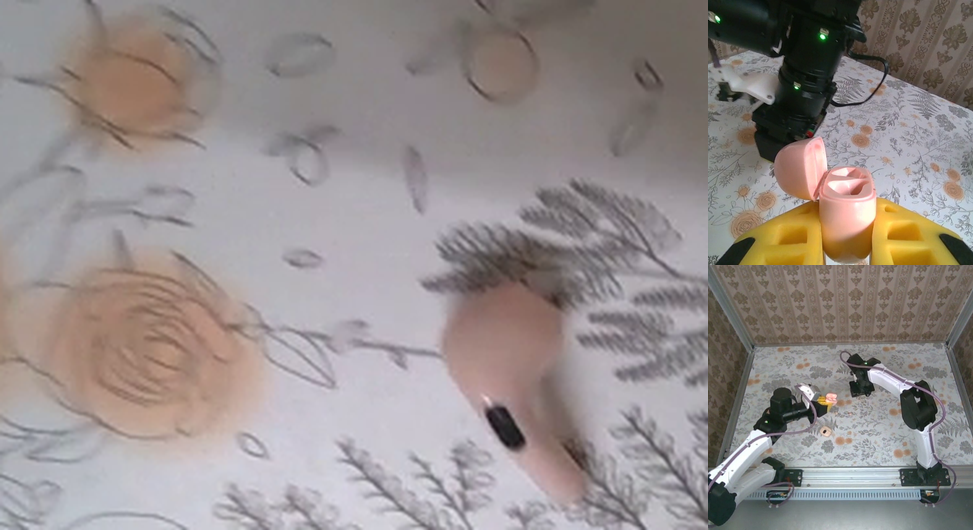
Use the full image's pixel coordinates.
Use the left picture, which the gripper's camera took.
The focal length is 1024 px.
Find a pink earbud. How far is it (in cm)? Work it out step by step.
Position in the image: (513, 377)
Endpoints: (495, 288), (524, 468)
Apparent size = √((524 − 495)² + (468 − 288)²) = 182 px
Real size ≈ 2.6 cm
Distance from the camera = focal length × real size / apparent size = 1024 × 2.6 / 182 = 14.6 cm
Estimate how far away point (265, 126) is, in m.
0.135
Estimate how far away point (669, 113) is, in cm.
13.0
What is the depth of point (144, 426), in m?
0.149
